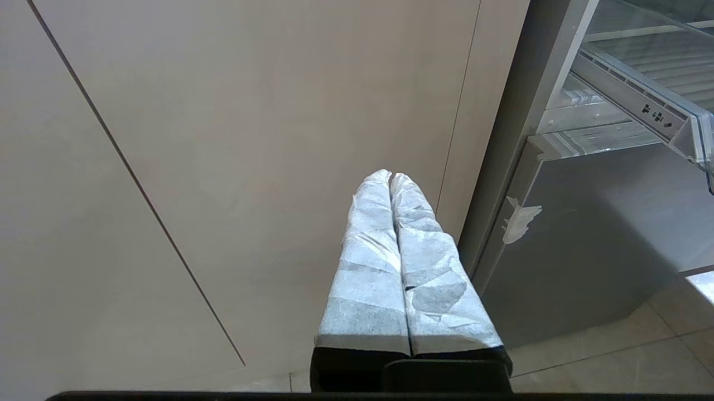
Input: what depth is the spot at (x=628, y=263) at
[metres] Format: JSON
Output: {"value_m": 0.869}
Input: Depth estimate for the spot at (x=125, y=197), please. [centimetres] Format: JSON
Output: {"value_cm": 55.2}
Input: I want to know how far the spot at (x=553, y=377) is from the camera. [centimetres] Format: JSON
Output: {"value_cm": 104.3}
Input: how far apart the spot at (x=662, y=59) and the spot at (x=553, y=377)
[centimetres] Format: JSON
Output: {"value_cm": 87.6}
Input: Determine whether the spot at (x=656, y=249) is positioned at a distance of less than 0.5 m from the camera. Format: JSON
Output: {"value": false}
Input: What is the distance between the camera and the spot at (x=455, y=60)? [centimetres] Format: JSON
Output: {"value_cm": 51.2}
